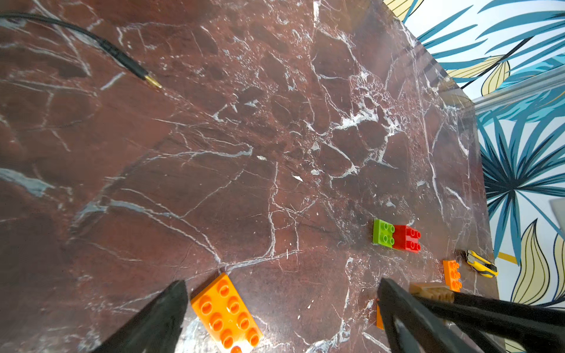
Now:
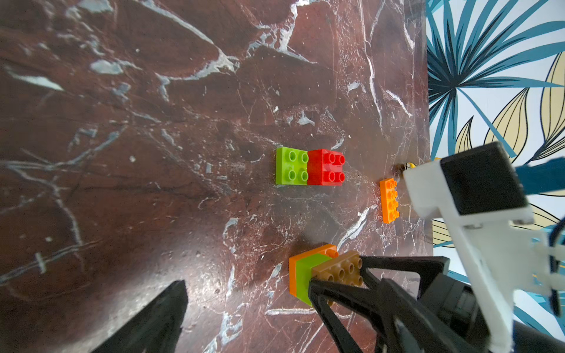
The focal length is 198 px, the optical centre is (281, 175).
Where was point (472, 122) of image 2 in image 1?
[536, 224]
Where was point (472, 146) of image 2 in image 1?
[541, 248]
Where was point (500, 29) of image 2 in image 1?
[553, 148]
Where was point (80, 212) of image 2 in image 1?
[300, 235]
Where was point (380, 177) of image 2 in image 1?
[443, 257]
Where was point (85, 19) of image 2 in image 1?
[311, 153]
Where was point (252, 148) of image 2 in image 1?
[362, 217]
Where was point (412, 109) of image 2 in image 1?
[470, 203]
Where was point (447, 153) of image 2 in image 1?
[512, 250]
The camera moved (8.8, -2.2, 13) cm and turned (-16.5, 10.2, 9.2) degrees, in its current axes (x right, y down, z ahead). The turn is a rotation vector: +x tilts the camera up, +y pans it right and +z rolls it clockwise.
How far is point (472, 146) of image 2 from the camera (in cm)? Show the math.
In image 1: (541, 248)
Lens distortion: small
With the camera's turn undone = (541, 248) rotated by (16.5, -10.2, -9.2) degrees = (460, 150)
Shift in x = 460 − 472 = -12 px
Pixels from centre = 460 − 281 = 179 px
Depth = (focal length × move right − pixels from centre × move ahead) / shift = (198 × 8.8 − 179 × 13) / (-12) = (1742.4 − 2327) / (-12) = -584.6 / (-12) = 48.7 cm
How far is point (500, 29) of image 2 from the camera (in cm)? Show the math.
In image 1: (553, 148)
Lens distortion: small, but non-square pixels can throw off triangulation
Depth ≈ 44.4 cm
